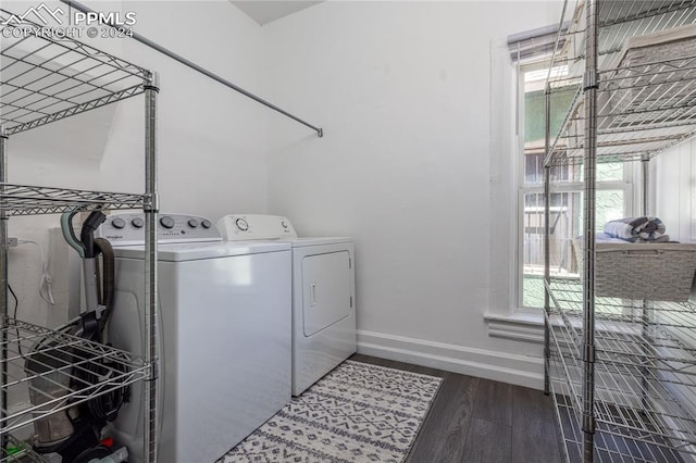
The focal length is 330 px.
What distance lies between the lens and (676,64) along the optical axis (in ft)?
2.99

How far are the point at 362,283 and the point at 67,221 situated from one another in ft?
5.12

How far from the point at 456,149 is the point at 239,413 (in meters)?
1.72

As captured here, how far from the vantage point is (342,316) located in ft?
6.62

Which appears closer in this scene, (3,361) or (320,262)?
(3,361)

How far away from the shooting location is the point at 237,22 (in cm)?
240

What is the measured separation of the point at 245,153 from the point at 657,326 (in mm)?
2542

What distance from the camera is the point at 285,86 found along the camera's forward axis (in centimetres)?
251

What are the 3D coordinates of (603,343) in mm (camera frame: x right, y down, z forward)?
(1172, 517, 1508)

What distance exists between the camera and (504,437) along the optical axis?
1.35 meters

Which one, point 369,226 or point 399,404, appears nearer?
point 399,404

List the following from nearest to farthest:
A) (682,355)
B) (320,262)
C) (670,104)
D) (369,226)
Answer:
(670,104), (682,355), (320,262), (369,226)

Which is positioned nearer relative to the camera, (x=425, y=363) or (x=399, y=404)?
(x=399, y=404)

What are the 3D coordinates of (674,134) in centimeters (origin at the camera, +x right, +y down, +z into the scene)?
(124, -37, 125)

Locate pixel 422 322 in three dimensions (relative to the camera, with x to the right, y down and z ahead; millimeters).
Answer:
(457, 557, 2014)

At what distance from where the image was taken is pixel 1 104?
1.03 metres

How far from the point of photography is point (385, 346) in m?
2.11

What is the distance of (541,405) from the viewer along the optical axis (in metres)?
1.56

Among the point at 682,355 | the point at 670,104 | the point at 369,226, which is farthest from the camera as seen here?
the point at 369,226

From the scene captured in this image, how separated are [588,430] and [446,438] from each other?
2.13 ft

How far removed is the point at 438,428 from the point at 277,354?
2.53 feet

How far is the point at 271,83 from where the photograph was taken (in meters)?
2.58

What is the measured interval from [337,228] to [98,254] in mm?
1373
